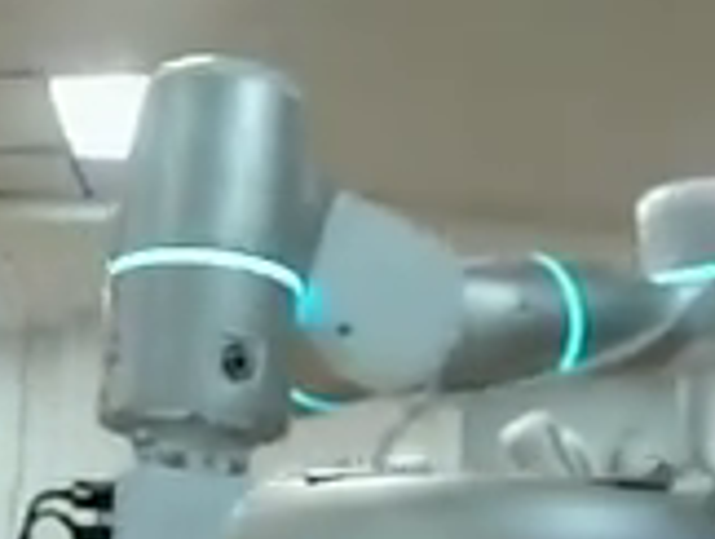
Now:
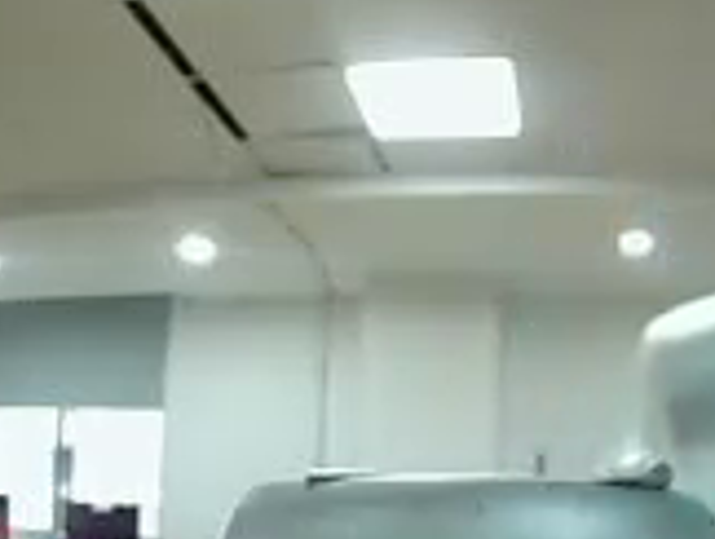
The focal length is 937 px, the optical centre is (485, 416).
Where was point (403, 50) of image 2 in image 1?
[110, 63]
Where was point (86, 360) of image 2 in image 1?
out of view
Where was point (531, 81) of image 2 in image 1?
hidden
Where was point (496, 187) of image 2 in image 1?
hidden
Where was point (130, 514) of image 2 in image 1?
out of view
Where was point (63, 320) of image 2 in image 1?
out of view
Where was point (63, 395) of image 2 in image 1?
out of view
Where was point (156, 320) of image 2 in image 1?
out of view
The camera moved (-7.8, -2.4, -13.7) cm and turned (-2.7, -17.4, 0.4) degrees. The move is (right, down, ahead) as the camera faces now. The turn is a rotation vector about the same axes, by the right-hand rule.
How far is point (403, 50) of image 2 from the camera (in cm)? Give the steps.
In image 1: (110, 63)
Lens distortion: too large to triangulate
Estimated depth ≈ 307.2 cm
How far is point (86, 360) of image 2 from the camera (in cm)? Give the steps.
In image 1: out of view, so can't triangulate
Estimated depth ≈ 528.3 cm
